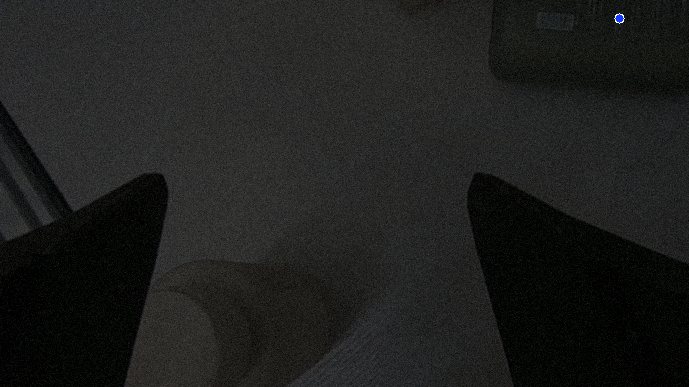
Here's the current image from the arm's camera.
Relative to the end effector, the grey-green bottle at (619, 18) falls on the right.
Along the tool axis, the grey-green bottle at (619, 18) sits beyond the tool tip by 14.9 cm.
